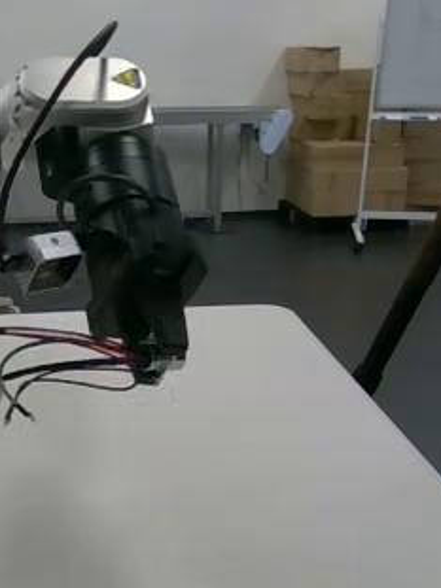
Find the depth of point <88, 469>. (Unit: cm) Number only. 75.2
Range to point <169, 407>, in cm? Number only. 90.5
I need the actual distance from point <214, 222> to point <88, 469>, not the on-screen one. (Unit: cm) Number only. 434.5
In this picture, how far from the camera is point <99, 439>, in cm? Number only. 81.4
the depth at point <271, 356>, in cm? Number only. 107.9
I'd like the distance from the camera to point <214, 222>. (Unit: cm) Number only. 504.8
Assess if point <307, 365> is at a larger distance from the camera than point <290, 577>. Yep.
